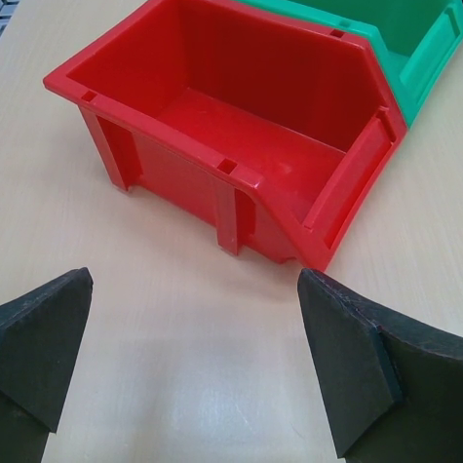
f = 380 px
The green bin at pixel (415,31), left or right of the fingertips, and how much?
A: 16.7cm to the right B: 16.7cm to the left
A: 16.7cm to the right
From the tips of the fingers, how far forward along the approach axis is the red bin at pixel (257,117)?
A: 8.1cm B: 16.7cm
B: 16.7cm
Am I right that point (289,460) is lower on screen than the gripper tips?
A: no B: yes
B: yes
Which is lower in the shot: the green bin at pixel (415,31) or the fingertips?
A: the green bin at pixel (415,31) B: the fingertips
B: the fingertips
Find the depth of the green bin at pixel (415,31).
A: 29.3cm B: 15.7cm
A: 29.3cm
